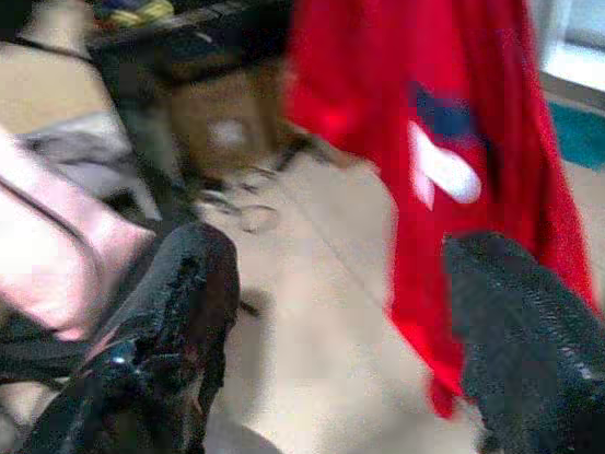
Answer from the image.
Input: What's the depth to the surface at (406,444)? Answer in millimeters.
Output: That's 887 millimeters.
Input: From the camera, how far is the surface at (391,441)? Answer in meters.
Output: Depth: 0.898 meters.
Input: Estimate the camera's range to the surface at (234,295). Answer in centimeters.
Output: About 9.4 centimeters from the camera.
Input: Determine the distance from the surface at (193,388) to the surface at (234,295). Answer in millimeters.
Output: roughly 27 millimeters
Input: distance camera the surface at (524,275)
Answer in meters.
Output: I'd say 0.075 meters.
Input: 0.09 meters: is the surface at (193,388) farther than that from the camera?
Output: no
